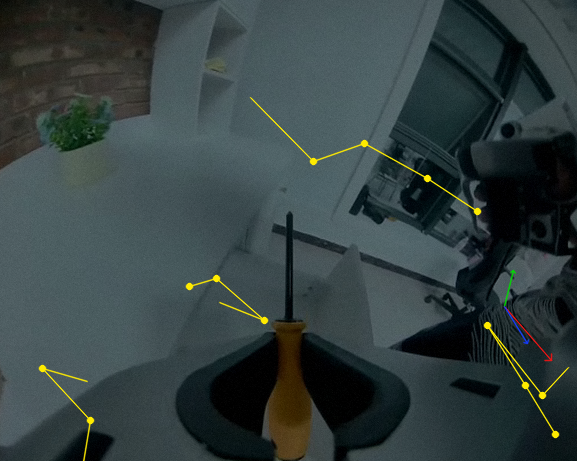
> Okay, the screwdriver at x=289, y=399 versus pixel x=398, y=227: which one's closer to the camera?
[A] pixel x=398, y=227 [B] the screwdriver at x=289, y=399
[B]
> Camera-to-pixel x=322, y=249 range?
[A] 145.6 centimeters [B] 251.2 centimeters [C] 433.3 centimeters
[A]
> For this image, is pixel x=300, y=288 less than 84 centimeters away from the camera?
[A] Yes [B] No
[A]
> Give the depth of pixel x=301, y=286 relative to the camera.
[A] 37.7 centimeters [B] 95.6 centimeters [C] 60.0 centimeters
[A]
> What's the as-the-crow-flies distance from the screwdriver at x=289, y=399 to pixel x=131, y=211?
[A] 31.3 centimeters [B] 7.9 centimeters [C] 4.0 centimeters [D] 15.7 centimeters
[A]
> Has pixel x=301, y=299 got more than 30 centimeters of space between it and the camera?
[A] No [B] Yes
[B]
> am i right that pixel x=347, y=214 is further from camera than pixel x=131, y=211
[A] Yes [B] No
[A]
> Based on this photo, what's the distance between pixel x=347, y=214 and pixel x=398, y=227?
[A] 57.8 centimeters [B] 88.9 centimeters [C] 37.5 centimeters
[A]
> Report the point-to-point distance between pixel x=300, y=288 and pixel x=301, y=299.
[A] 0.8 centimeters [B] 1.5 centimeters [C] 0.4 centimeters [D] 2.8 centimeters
[D]
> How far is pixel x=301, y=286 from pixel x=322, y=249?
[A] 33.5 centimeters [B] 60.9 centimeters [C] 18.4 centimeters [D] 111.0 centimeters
[D]
